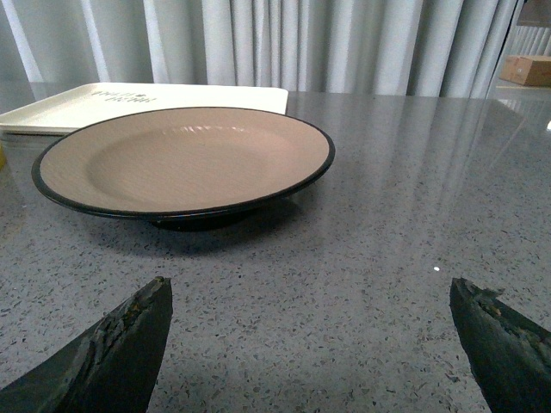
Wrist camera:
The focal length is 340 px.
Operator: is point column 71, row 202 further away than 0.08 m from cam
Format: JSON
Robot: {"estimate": true}
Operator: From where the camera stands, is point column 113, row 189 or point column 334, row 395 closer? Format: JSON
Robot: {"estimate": "point column 334, row 395"}
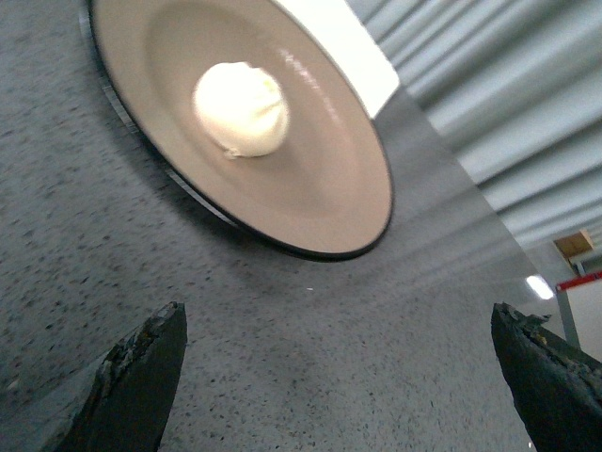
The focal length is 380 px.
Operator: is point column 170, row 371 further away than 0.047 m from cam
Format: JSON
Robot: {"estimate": true}
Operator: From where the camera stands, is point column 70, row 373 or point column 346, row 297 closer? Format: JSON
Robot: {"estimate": "point column 70, row 373"}
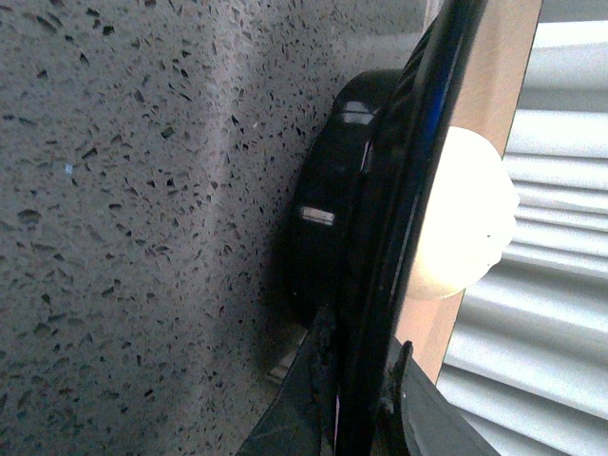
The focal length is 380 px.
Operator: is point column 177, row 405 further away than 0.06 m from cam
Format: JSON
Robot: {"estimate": true}
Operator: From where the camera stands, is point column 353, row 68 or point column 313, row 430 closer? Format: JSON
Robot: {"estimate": "point column 313, row 430"}
